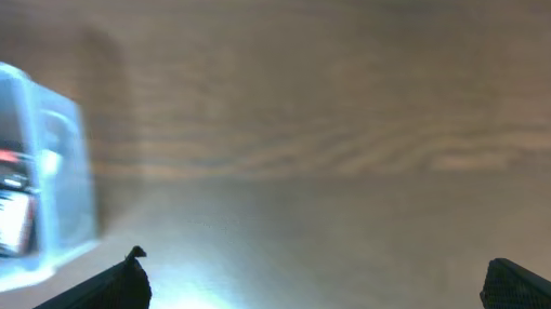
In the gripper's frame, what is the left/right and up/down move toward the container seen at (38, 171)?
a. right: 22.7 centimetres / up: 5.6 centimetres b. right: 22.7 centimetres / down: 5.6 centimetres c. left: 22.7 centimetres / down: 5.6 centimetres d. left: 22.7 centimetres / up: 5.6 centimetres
c

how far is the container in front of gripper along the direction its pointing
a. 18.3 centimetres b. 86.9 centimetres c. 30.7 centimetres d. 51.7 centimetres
a

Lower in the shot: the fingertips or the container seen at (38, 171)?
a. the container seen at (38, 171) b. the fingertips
b

